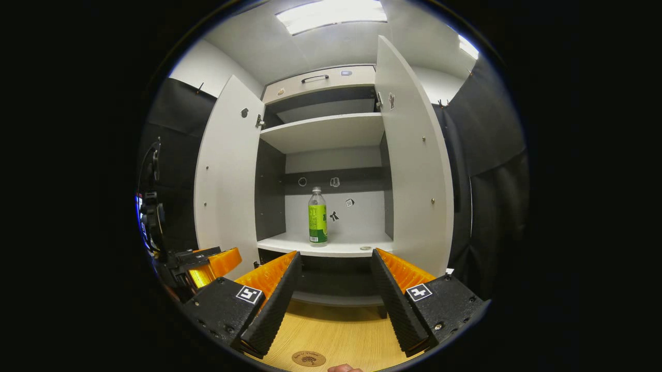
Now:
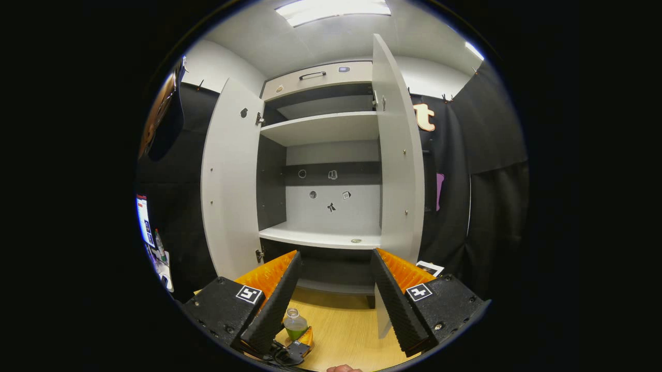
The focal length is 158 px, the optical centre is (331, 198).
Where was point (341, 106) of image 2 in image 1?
[342, 111]
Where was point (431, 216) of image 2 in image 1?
hidden
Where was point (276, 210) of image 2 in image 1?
[275, 220]
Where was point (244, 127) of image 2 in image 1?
[244, 128]
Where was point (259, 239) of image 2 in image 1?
[258, 250]
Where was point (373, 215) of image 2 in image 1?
[378, 222]
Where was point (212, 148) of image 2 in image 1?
[210, 145]
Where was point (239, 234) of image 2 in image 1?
[236, 243]
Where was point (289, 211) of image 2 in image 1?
[288, 221]
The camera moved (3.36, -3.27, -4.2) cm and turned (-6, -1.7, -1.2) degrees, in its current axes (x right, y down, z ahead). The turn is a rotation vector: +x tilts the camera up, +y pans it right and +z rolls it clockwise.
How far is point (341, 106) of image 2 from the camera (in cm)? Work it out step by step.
Match in image 1: (342, 111)
Lens distortion: too large to triangulate
Depth ≈ 61.4 cm
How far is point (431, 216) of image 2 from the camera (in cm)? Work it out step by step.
Match in image 1: hidden, so can't triangulate
Depth ≈ 81.0 cm
